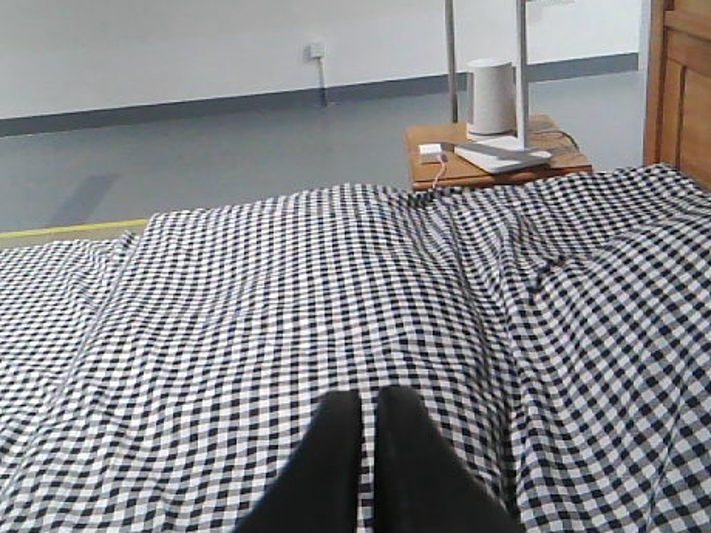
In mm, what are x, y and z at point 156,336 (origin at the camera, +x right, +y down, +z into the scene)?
(-256, 90, 999)

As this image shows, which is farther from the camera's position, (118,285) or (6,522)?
(118,285)

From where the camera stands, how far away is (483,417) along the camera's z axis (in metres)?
0.777

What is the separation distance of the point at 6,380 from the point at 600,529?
2.628 feet

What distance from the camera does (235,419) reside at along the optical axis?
0.824 meters

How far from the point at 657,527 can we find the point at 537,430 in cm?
17.0

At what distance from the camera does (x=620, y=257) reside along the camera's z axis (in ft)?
3.016

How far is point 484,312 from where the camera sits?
3.410 ft

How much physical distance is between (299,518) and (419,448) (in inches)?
0.82

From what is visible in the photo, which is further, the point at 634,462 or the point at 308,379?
the point at 308,379

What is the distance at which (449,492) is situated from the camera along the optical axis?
0.086m

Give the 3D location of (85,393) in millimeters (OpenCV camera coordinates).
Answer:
(-309, 146, 891)

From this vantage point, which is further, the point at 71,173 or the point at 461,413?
the point at 71,173

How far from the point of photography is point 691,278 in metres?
0.809

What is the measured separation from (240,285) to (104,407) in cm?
33.1

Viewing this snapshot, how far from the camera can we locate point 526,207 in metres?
1.358

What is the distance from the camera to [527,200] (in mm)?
1389

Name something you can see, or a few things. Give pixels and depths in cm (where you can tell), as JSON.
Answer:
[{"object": "white cylinder", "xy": [490, 96]}, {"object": "bed", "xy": [257, 311], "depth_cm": 103.0}]
